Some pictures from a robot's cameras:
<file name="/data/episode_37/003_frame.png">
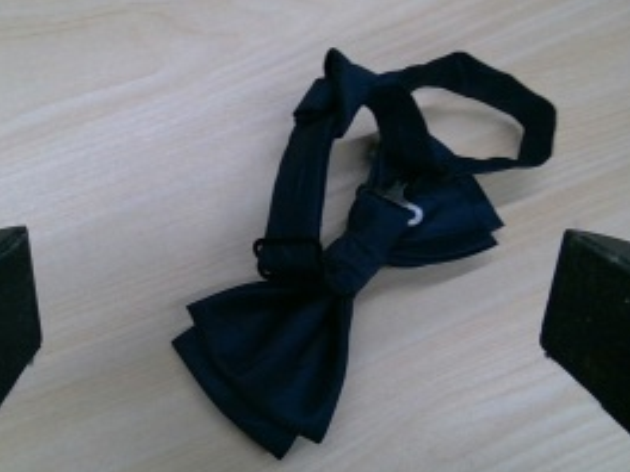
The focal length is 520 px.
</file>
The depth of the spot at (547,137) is 7.8 inches.
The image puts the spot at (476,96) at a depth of 7.9 inches.
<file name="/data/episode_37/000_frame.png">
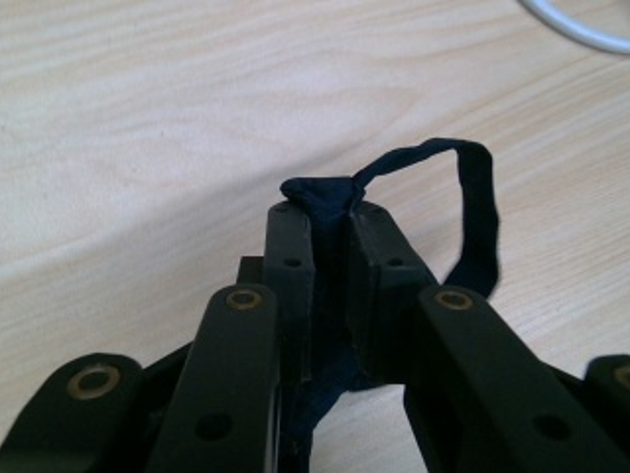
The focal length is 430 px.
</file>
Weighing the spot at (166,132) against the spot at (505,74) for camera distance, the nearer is the spot at (166,132).
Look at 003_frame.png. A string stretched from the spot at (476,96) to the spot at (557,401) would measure 4.4 inches.
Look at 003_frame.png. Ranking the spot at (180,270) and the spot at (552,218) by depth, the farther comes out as the spot at (552,218).
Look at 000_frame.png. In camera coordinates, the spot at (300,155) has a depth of 6.2 inches.
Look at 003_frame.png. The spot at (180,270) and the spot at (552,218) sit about 5.4 inches from each other.
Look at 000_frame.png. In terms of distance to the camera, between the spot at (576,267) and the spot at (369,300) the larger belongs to the spot at (576,267).
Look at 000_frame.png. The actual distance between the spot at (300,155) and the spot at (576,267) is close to 4.6 inches.
